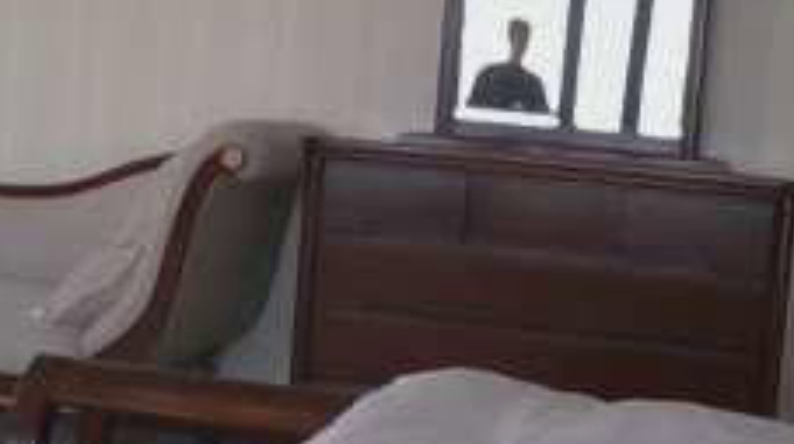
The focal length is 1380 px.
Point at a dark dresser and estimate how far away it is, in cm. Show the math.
Position in the image: (589, 274)
Edges: (302, 255), (783, 290)
Apparent span = √((783 - 302)² + (290 - 255)²) = 482 px
True span ≈ 111.5 cm
Depth = focal length · true span / apparent span = 1380 · 111.5 / 482 = 319.2 cm
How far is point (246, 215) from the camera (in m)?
3.23
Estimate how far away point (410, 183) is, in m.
3.21
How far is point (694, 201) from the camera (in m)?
3.13
